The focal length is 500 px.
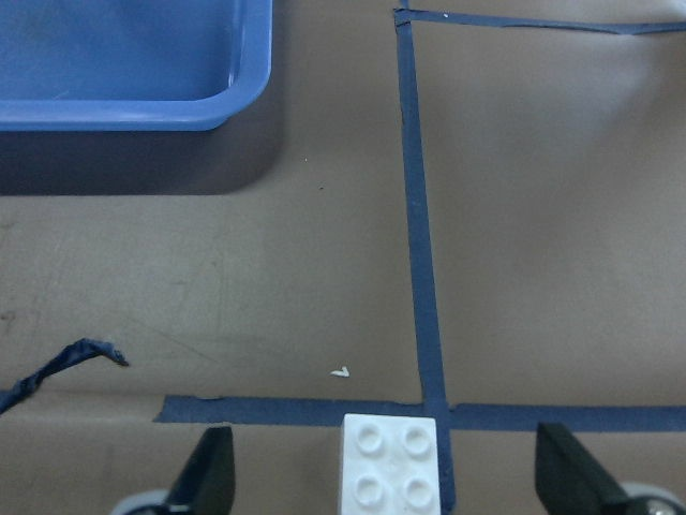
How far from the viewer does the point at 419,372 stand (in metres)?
0.200

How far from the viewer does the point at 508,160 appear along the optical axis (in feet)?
0.845

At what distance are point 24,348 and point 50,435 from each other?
3.8cm

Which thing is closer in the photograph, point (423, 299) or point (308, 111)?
point (423, 299)

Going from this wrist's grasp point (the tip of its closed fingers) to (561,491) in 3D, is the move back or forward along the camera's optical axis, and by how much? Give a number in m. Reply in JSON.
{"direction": "back", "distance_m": 0.031}

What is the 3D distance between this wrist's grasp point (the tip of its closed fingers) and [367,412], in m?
0.032

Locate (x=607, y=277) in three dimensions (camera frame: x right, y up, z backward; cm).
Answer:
(11.9, -1.1, -22.8)

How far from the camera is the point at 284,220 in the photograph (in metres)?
0.230

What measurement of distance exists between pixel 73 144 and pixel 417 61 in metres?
0.190

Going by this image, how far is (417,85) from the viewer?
280mm

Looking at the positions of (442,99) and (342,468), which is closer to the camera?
(342,468)

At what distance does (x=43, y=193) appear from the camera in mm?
228

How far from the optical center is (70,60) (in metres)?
0.270

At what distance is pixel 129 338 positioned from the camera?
7.83 inches

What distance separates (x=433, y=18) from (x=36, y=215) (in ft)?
0.813

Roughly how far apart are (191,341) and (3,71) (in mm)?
190

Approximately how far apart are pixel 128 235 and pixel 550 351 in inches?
7.49

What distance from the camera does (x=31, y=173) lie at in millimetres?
233

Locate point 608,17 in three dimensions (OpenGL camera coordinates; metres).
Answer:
(0.169, 0.154, -0.321)

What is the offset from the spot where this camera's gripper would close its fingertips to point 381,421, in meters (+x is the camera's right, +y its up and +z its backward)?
(0.000, 0.003, -0.011)

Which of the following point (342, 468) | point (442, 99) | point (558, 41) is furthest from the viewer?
point (558, 41)

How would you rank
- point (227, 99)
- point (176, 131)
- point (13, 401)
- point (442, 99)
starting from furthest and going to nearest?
1. point (442, 99)
2. point (176, 131)
3. point (227, 99)
4. point (13, 401)

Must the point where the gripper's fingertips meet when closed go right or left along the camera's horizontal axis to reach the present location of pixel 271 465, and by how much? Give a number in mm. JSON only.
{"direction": "left", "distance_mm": 39}

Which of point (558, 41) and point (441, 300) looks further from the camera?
point (558, 41)

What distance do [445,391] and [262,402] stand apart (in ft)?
0.237

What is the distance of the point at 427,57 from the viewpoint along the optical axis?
29.1cm

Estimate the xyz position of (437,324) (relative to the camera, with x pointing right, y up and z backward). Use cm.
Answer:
(3.8, -3.0, -21.1)
